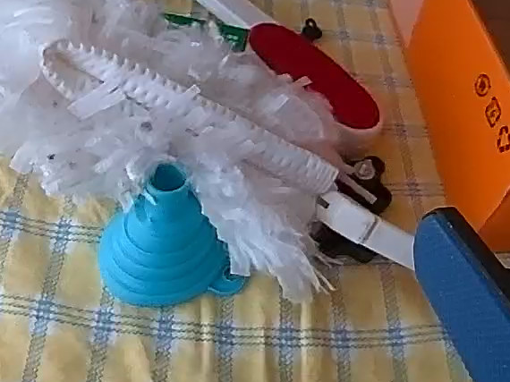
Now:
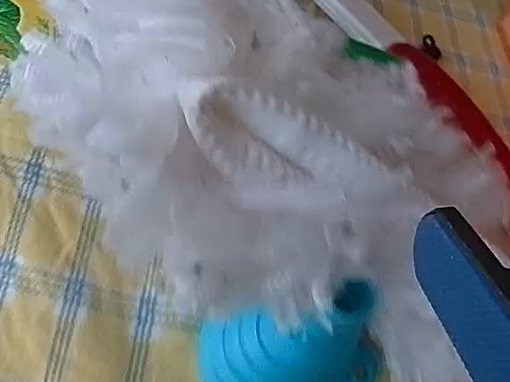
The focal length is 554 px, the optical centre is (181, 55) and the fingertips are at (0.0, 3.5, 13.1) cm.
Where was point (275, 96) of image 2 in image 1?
[96, 46]
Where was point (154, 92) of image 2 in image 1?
[20, 51]
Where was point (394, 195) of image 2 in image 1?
[187, 104]
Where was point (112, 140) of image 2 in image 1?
out of view
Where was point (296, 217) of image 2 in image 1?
[115, 123]
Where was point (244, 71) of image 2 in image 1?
[83, 35]
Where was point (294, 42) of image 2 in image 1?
[119, 14]
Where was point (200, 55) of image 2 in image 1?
[49, 28]
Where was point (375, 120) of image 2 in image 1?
[179, 59]
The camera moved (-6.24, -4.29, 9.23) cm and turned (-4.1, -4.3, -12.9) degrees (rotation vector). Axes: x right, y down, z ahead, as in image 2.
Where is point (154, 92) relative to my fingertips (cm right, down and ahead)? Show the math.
In image 1: (20, 51)
Lens distortion: too large to triangulate
Depth: about 14.4 cm
Right of the camera = (x - centre x) * depth / focal length = (154 - 181) * 14.4 / 554 = -0.7 cm
Down from the camera = (y - centre y) * depth / focal length = (92 - 55) * 14.4 / 554 = 1.0 cm
From the fingertips = (right, down, depth) - fingertips = (-0.7, 1.0, 14.4) - (0.0, 3.5, 13.1) = (-0.7, -2.5, 1.3) cm
Between the fingers? no
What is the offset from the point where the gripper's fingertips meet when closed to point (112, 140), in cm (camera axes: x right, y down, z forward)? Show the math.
In image 1: out of view, so can't triangulate
Depth: about 13.8 cm
Right of the camera = (x - centre x) * depth / focal length = (112 - 181) * 13.8 / 554 = -1.7 cm
Down from the camera = (y - centre y) * depth / focal length = (140 - 55) * 13.8 / 554 = 2.1 cm
From the fingertips = (right, down, depth) - fingertips = (-1.7, 2.1, 13.8) - (0.0, 3.5, 13.1) = (-1.7, -1.4, 0.7) cm
Between the fingers? maybe
